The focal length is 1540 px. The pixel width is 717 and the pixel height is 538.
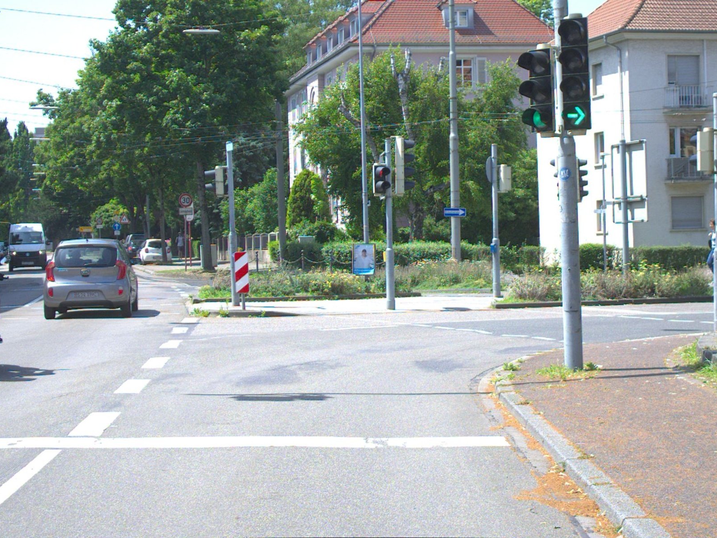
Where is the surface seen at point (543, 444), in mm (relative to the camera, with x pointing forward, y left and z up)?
(10885, -1313, -1232)

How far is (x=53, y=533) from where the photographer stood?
7.75m

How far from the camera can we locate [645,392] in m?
13.1

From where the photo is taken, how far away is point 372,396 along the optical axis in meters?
14.0

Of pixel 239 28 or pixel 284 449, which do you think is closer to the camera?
pixel 284 449

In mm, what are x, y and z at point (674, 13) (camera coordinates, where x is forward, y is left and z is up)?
(63526, -13081, 10515)

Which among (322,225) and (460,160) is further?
(322,225)

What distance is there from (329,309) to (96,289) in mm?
4427

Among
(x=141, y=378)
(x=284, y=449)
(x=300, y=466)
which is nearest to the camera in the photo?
(x=300, y=466)

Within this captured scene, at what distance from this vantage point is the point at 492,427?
11.9 meters

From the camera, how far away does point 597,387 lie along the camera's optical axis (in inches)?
539

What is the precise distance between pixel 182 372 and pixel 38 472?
6880mm

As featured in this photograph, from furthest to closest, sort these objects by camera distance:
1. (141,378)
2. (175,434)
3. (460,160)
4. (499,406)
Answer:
(460,160) → (141,378) → (499,406) → (175,434)

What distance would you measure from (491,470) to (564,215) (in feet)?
204

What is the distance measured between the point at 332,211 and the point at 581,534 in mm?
70927

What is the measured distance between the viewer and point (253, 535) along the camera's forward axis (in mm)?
7650

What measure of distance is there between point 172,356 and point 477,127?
139 ft

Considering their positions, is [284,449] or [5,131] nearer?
[284,449]

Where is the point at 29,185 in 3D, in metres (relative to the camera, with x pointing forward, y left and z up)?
(78.84, 16.91, 4.23)

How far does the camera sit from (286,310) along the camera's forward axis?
28.0 metres

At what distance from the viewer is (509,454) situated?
34.2 feet

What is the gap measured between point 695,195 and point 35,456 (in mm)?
55801

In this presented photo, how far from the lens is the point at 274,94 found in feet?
215
